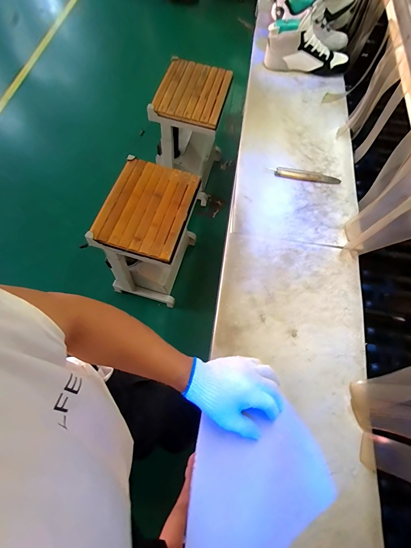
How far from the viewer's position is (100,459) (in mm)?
332

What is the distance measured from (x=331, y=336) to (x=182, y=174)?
77.1 cm

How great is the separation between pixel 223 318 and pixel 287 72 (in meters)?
0.860

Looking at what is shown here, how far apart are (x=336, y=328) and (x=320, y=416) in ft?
0.543

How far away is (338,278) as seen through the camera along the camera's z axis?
0.611 metres

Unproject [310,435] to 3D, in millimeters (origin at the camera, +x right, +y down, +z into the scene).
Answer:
(182, 280, 491)

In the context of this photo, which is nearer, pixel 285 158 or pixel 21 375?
pixel 21 375

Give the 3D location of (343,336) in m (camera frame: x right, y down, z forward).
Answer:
(0.273, 0.122, 0.557)

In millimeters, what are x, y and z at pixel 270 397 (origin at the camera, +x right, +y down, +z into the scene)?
(106, 201, 459)

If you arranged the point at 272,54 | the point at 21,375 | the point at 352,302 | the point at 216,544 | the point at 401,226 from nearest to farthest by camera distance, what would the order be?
the point at 21,375
the point at 216,544
the point at 401,226
the point at 352,302
the point at 272,54

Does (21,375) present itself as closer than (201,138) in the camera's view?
Yes

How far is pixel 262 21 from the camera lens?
1.028 metres

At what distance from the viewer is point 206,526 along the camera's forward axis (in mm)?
432

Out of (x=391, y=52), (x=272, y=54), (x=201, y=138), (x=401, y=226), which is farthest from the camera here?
(x=201, y=138)

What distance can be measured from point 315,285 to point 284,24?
780 mm

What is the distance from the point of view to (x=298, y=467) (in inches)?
18.40

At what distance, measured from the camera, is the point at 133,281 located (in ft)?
4.035

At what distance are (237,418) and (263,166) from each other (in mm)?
587

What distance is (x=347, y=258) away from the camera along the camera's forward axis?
628mm

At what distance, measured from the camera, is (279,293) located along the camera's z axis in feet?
1.935

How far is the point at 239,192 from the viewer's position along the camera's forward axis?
2.281 feet

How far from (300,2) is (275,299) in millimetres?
914

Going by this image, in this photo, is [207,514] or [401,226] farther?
[401,226]
